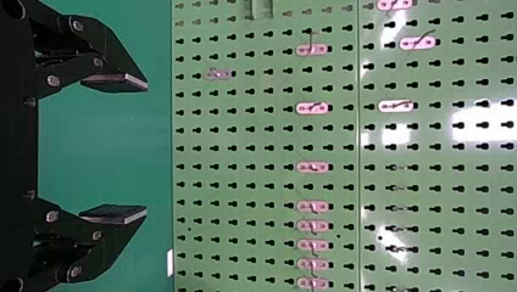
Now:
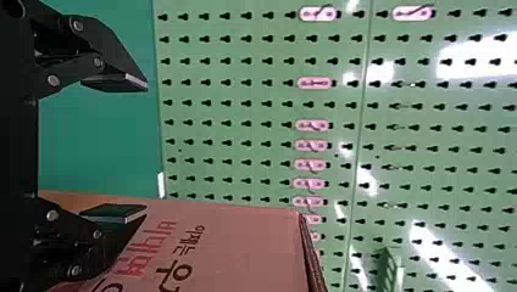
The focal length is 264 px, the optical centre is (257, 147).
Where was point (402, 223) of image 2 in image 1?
out of view
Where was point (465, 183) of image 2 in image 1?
out of view
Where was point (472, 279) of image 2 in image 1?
out of view
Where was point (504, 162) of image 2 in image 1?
out of view
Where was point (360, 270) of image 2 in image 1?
out of view
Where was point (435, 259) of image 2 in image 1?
out of view
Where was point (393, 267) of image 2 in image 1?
out of view
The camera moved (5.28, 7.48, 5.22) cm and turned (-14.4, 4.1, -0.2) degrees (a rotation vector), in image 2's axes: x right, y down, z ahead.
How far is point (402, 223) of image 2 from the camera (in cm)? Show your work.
In image 1: out of view, so can't triangulate
Depth by eye ≈ 63.7 cm
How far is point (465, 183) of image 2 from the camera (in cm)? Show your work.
In image 1: out of view, so can't triangulate
Depth by eye ≈ 58.4 cm
